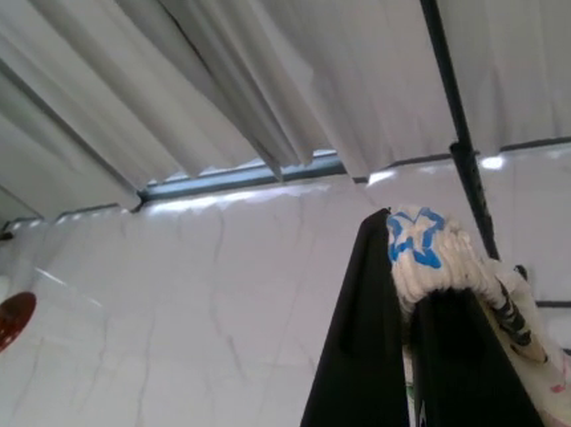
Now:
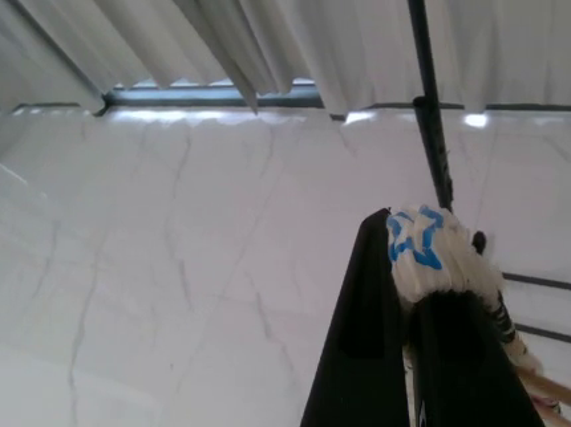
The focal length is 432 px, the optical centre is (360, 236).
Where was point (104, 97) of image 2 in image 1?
[139, 194]
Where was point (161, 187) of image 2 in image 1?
[201, 269]
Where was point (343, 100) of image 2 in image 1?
[363, 162]
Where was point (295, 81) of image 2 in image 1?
[315, 153]
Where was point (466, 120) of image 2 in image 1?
[484, 163]
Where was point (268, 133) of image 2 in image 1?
[297, 204]
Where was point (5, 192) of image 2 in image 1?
[55, 297]
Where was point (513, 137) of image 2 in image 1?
[531, 172]
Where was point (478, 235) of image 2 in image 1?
[518, 268]
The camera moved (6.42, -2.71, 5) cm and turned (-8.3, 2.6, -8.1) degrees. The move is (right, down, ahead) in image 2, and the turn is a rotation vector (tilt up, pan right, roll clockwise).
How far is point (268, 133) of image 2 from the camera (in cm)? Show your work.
Same point in image 1: (297, 204)
Lens distortion: small
Corrected for the turn = (297, 204) rotated by (8.3, -2.6, 8.1) degrees = (285, 129)
Disparity in x = 285 - 268 = 17 px
Pixels from centre = 285 - 360 = -75 px
Depth = (focal length × move right - pixels from centre × move ahead) / disparity = (432 × 6.42 - (-75) × 5) / 17 = (2773.44 - (-375)) / 17 = 3148.44 / 17 = 185.2 cm
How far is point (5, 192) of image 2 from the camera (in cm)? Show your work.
Same point in image 1: (55, 297)
Lens distortion: too large to triangulate
Estimated depth ≈ 216.7 cm
